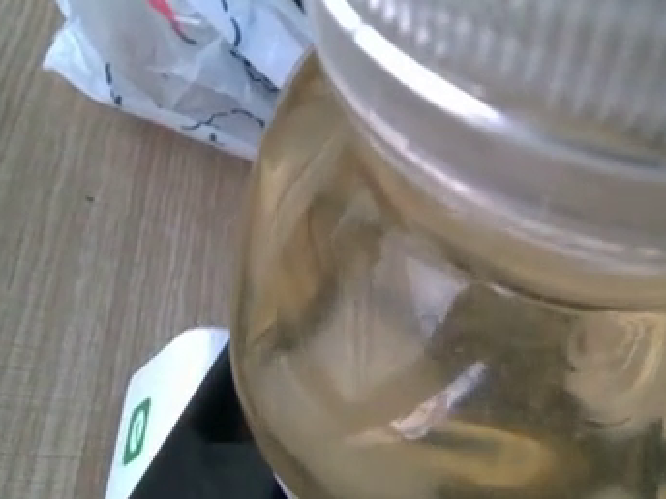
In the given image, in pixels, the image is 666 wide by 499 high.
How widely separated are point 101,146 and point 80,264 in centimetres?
5.5

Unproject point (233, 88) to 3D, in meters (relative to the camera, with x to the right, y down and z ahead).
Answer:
(-0.040, -0.068, 0.279)

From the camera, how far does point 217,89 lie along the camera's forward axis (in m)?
0.283

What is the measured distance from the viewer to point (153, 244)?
26.0cm

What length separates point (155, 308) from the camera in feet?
0.808

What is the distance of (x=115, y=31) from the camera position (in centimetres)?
27.4

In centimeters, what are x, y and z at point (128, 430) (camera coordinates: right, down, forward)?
(-6.2, 5.6, 20.5)

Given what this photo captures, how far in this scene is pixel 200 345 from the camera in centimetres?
18.8

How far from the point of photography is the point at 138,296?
0.805 ft

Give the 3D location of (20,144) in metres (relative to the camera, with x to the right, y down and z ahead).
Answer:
(-0.114, -0.039, 0.255)

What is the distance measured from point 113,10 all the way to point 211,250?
10.5cm

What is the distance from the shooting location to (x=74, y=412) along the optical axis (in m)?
0.215

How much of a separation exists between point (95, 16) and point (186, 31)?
0.112ft

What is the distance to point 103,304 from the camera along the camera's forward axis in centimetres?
23.8

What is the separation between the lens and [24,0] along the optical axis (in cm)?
29.1
